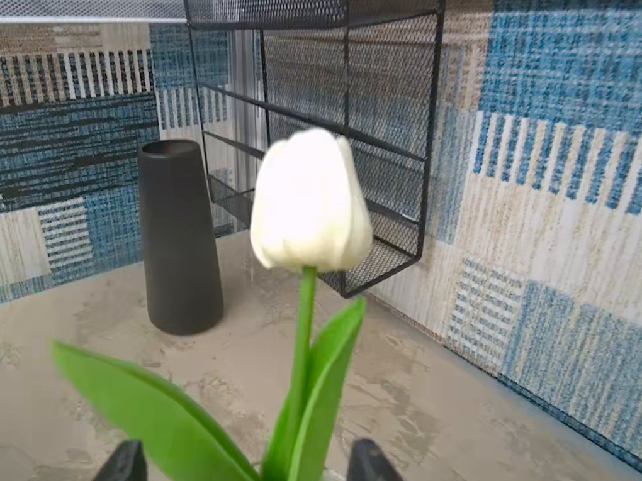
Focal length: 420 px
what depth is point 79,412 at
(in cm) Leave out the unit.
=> 39.6
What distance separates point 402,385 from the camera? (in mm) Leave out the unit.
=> 471
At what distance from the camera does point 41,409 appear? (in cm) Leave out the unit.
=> 39.3
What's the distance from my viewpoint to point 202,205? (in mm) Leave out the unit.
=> 470
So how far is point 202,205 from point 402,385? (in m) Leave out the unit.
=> 0.281
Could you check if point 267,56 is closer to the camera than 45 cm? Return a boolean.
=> False
